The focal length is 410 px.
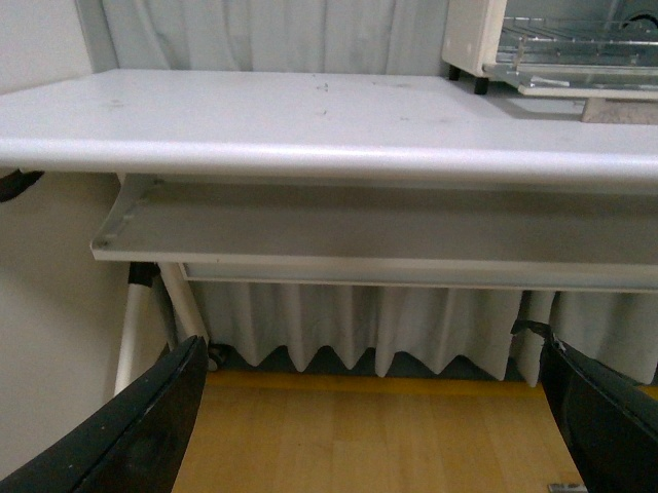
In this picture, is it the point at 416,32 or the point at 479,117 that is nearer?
the point at 479,117

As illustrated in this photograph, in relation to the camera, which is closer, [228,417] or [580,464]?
[580,464]

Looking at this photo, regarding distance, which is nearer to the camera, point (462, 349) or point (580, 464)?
point (580, 464)

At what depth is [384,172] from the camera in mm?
362

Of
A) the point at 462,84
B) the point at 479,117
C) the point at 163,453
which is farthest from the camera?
the point at 462,84

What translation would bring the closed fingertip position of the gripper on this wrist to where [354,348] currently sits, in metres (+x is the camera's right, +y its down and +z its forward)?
(0.049, 0.200, 0.842)

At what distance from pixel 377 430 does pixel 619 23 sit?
0.839 meters

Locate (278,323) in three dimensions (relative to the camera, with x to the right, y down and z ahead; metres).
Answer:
(-0.116, 0.162, 0.941)

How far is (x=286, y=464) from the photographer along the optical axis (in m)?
0.844

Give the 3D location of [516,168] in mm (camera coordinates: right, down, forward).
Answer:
(163, -73, 355)

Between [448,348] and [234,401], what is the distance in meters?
0.501

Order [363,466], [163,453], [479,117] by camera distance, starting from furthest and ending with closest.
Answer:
[363,466], [479,117], [163,453]

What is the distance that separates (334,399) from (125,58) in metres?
0.791

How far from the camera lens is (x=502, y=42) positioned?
59.6 cm

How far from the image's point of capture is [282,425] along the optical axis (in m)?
0.885

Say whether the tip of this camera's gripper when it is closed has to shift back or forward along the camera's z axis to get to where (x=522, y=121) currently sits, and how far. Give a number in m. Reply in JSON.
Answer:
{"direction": "forward", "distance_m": 0.355}

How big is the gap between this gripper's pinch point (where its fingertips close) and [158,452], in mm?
51

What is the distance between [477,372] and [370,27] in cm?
75.3

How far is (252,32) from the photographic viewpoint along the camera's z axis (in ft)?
2.259

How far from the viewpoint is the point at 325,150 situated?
0.361 meters

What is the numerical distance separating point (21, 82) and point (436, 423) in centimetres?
94.6

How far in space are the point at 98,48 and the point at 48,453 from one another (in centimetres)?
78.9

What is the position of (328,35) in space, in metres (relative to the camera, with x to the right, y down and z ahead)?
(-0.001, -0.365, 0.685)

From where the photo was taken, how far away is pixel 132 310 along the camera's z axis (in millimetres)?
722

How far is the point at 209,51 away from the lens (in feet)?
2.306

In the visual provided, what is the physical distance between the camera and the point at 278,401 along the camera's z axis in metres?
0.909

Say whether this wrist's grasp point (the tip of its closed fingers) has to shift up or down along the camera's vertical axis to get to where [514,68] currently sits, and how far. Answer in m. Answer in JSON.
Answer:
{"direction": "up", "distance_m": 0.243}
